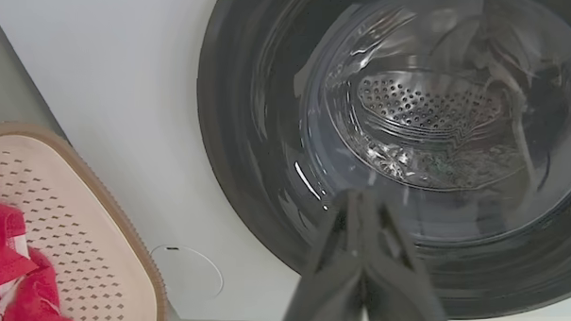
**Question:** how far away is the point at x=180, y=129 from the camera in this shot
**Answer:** 58.8 centimeters

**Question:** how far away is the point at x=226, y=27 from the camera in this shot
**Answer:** 48.2 centimeters

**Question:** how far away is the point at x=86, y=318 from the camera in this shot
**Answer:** 59.4 centimeters

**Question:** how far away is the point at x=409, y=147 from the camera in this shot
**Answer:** 56.7 centimeters

